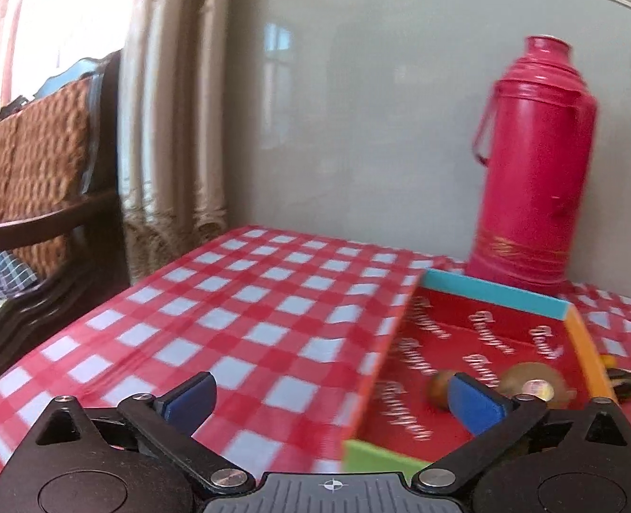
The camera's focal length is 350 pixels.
Would you say the spot at x=356, y=444 or the tray near x=590, y=356 is farther from the camera? -> the tray near x=590, y=356
the depth at the spot at x=506, y=75? -> 36.8 centimeters
Who is nearer to the camera, the small brown fruit near x=440, y=384 or the spot at x=458, y=24? -> the small brown fruit near x=440, y=384
What's the distance to the spot at x=287, y=71 from the camera position? -> 58.6 centimeters
Which sits further from the lens, the spot at x=430, y=482 or the spot at x=358, y=213? -> the spot at x=358, y=213
How far off is the spot at x=102, y=43 from whoever took this picture? -> 72.7 centimeters
